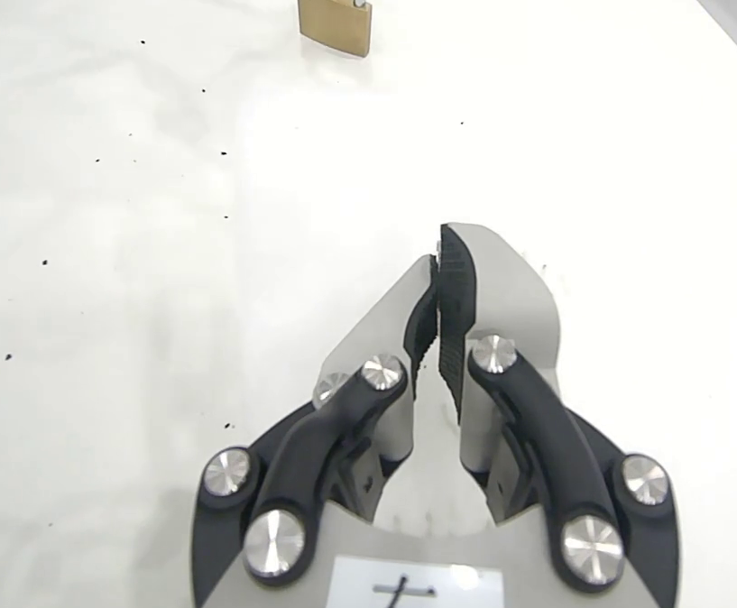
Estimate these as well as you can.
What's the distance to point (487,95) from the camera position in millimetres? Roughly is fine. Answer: 250
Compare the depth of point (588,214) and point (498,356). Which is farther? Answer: point (588,214)
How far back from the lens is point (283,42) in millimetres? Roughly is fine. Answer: 254
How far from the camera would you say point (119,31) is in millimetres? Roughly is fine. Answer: 250
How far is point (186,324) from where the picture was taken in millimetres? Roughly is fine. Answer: 191
